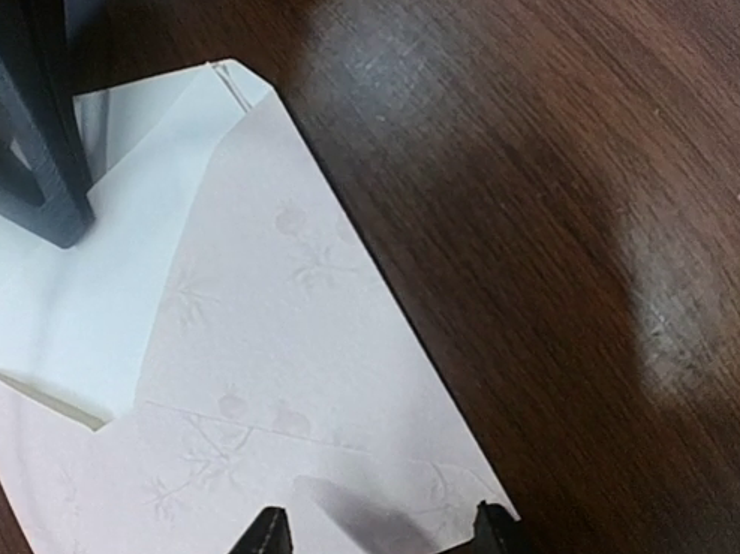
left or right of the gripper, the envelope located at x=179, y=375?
left
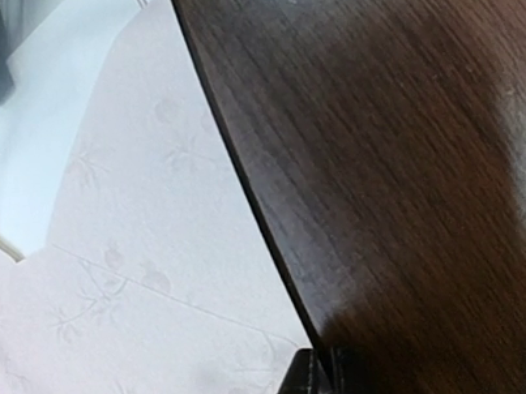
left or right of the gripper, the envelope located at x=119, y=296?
left
